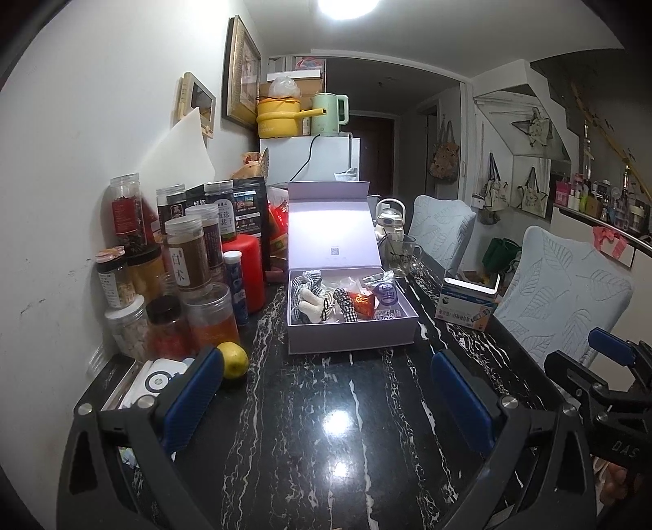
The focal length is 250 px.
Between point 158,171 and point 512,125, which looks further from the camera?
point 512,125

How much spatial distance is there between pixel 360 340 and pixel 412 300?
0.23 m

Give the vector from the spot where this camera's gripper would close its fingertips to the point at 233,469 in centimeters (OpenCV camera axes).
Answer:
(-10.3, 18.4, 7.5)

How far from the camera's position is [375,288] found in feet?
1.57

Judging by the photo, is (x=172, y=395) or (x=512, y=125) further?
(x=512, y=125)

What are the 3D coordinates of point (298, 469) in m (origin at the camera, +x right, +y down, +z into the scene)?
(-0.029, 0.215, 0.216)

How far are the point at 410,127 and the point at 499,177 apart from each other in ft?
6.23

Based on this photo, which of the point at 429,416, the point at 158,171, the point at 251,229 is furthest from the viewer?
the point at 251,229

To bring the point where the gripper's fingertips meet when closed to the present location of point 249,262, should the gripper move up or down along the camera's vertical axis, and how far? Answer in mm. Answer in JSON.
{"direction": "up", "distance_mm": 60}

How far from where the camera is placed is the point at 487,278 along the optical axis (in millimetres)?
2045

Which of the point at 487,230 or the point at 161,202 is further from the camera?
the point at 487,230

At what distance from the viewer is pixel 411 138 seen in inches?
125.56

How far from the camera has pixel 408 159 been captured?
336.6 centimetres

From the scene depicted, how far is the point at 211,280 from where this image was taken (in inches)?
14.53

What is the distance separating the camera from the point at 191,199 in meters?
0.43

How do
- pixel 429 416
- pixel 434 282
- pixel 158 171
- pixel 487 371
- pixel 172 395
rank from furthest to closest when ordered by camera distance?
1. pixel 434 282
2. pixel 158 171
3. pixel 487 371
4. pixel 429 416
5. pixel 172 395

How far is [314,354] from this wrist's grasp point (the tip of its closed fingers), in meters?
0.29

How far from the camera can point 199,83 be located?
49.8 centimetres

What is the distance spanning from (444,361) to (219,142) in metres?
0.99

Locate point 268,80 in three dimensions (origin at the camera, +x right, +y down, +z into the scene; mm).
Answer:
(-317, -1106, 1076)

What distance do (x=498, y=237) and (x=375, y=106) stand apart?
2.61m

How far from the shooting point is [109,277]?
0.920 ft

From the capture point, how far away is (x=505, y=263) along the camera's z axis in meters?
1.83

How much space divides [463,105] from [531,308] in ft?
6.40

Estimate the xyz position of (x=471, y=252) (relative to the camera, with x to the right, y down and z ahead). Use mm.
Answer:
(1406, -216, 2100)

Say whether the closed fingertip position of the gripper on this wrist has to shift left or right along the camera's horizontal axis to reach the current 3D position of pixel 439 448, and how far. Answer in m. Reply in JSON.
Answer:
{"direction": "right", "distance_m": 0.140}

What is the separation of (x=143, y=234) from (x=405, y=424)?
508 millimetres
